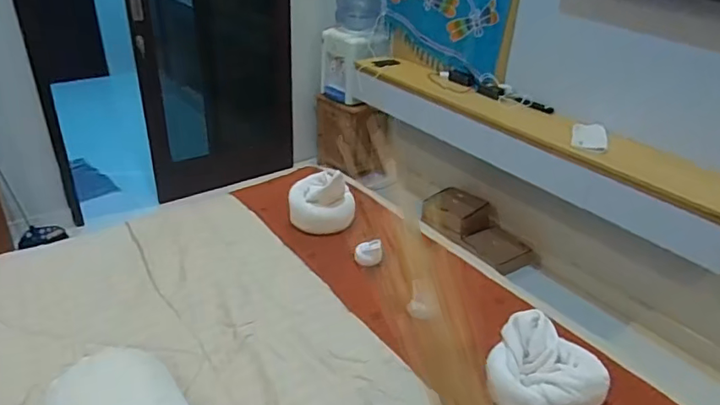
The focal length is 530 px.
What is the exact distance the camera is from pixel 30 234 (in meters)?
2.350

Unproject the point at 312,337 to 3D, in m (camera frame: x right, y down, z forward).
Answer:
(-0.105, 0.299, 1.172)

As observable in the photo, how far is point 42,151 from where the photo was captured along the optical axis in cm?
233.9

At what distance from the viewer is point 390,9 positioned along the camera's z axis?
2601mm

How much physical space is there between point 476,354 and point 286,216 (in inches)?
27.24

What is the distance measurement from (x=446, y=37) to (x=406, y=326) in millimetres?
1643

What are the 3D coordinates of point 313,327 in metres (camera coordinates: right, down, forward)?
(-0.103, 0.282, 1.194)

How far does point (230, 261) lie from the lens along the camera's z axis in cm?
135.0

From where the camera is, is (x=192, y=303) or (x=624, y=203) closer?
(x=192, y=303)

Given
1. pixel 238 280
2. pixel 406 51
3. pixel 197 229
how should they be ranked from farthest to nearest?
1. pixel 406 51
2. pixel 197 229
3. pixel 238 280

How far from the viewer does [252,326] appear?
1.200 m

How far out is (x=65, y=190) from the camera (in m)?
2.452

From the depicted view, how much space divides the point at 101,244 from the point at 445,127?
1618 millimetres

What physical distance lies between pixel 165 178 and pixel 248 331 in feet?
5.775

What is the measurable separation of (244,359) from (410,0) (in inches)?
76.68

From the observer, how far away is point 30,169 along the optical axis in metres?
2.313

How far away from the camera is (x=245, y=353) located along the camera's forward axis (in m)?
1.113

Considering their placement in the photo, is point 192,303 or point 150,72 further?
point 150,72

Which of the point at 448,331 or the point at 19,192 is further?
the point at 19,192

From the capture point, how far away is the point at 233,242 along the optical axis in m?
1.406

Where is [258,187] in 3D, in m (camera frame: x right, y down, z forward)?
(-0.326, -0.047, 1.701)

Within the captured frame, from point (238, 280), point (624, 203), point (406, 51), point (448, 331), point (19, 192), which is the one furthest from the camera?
point (406, 51)

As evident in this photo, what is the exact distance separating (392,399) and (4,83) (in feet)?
6.759
